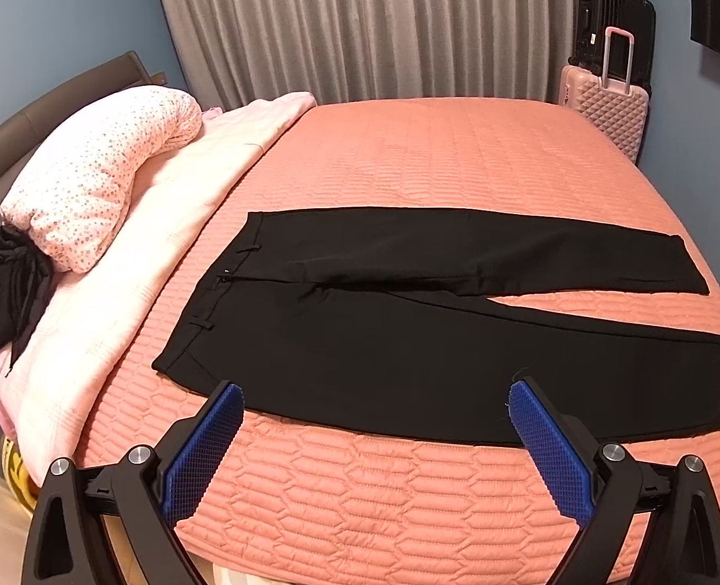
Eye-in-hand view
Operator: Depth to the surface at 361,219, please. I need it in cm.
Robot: Depth: 61.0 cm.
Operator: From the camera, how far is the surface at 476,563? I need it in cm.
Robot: Roughly 22.7 cm.
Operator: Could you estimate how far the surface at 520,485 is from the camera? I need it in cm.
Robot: 27.6 cm from the camera.
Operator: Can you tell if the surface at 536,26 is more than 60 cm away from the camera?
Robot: yes
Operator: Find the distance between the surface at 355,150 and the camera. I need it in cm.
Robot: That's 85.0 cm.
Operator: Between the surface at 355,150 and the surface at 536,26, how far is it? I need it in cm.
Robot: Just about 130.8 cm.
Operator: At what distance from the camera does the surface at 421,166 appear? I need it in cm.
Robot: Depth: 73.2 cm.
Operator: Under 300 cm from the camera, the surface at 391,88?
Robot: yes
